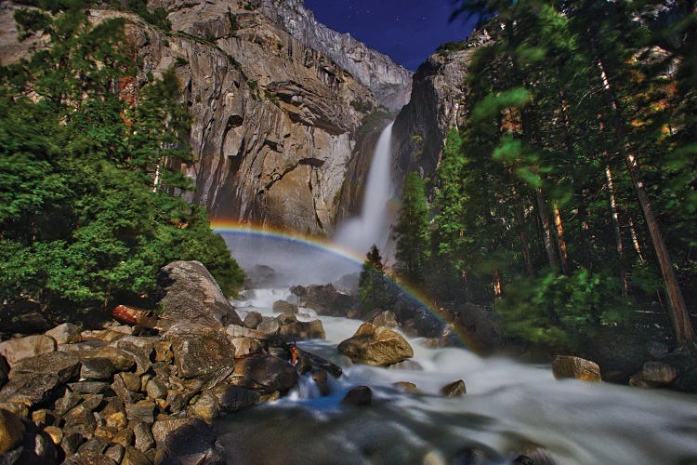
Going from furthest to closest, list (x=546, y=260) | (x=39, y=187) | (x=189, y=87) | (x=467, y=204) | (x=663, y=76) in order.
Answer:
(x=189, y=87)
(x=467, y=204)
(x=546, y=260)
(x=663, y=76)
(x=39, y=187)

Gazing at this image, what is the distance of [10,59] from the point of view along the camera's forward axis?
27.8 m

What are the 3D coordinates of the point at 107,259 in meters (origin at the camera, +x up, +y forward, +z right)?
(-0.73, 8.89, -6.69)

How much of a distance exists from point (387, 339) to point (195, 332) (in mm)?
7014

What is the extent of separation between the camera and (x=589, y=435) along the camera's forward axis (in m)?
7.02

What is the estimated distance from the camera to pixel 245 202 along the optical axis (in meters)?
47.3

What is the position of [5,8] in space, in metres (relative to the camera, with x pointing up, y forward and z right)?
(23.14, 33.19, -35.55)

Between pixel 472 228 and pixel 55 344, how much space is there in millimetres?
19655

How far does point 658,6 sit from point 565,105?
11.5ft

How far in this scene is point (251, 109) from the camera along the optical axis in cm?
4500

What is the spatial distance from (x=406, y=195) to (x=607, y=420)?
2096cm

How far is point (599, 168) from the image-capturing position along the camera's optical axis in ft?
32.8

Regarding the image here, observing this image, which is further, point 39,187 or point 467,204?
point 467,204

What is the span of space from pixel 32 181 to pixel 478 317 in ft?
54.8

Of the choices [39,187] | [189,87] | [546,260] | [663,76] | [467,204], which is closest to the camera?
[39,187]

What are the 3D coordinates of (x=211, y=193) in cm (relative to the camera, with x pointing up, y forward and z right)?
(482, 4003, -1712)

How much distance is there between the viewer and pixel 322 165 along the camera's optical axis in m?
59.4

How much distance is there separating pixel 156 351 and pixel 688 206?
13.8 meters

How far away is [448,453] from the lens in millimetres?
6566

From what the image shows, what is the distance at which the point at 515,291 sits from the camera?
37.6 ft

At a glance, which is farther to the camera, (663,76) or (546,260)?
(546,260)

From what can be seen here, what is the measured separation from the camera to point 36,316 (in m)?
7.83

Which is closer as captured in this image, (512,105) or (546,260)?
(512,105)
